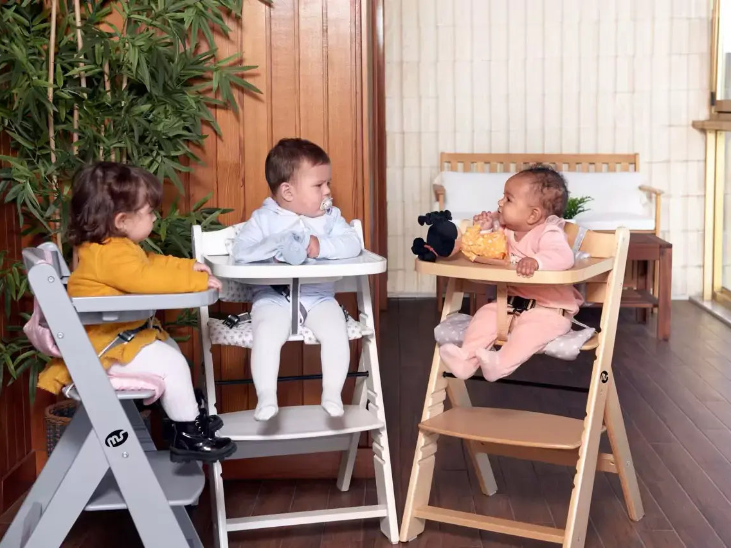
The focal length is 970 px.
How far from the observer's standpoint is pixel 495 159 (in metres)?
6.33

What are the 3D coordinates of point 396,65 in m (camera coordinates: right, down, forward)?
(0.20, -1.37, 6.38)

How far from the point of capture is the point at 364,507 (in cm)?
262

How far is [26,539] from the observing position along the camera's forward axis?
2255 millimetres

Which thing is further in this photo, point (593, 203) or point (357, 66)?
point (593, 203)

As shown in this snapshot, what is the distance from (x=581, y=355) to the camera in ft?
16.2

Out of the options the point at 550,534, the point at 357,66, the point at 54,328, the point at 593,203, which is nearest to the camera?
the point at 54,328

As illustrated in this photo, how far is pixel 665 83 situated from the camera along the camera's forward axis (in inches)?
248

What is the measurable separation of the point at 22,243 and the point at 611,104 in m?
4.43

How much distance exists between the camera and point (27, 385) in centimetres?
302

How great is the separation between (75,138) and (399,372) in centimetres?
213

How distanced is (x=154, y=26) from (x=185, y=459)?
1.25m

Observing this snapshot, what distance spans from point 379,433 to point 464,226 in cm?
63

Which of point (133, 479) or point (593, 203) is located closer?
point (133, 479)

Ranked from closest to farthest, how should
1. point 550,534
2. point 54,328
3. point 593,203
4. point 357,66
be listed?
point 54,328
point 550,534
point 357,66
point 593,203

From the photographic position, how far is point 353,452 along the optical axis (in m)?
2.90

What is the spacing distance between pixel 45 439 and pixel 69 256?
593mm

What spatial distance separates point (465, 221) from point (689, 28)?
415 cm

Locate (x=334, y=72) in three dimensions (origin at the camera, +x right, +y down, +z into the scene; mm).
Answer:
(-92, -599, 2887)

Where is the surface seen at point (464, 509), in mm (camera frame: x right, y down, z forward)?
(291, 693, 2856)

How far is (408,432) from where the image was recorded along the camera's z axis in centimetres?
362

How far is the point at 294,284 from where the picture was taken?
8.05 ft

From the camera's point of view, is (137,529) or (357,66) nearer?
(137,529)
